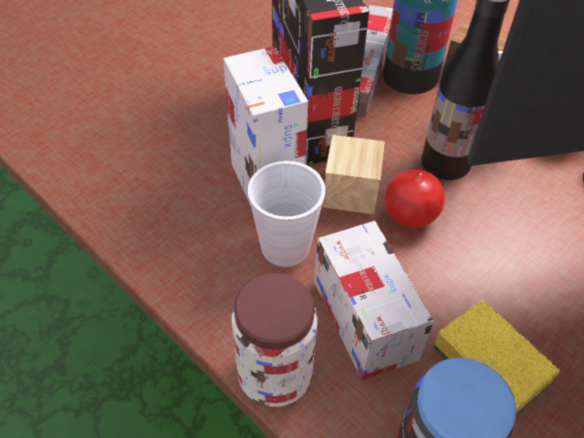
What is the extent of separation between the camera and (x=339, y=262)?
614 mm

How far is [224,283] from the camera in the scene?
690 mm

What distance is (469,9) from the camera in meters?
1.006

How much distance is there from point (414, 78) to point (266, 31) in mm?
243

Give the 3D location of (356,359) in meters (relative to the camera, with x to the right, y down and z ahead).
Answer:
(0.061, 0.133, 0.621)

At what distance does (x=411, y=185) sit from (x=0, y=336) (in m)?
1.368

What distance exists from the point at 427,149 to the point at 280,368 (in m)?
0.357

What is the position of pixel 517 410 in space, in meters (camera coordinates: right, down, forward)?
(0.202, 0.172, 0.595)

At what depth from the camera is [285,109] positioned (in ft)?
2.066

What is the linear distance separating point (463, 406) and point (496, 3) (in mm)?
368

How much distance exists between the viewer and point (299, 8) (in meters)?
0.675

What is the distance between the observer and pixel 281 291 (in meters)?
0.537

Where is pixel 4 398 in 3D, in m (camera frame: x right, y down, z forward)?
(-0.708, 0.441, 1.576)

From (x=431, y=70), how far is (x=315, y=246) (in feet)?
0.997

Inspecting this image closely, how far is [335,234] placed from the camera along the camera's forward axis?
0.634 m

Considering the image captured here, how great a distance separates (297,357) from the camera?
53.5 cm

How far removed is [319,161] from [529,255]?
10.30 inches

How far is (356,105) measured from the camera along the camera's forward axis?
0.742 m
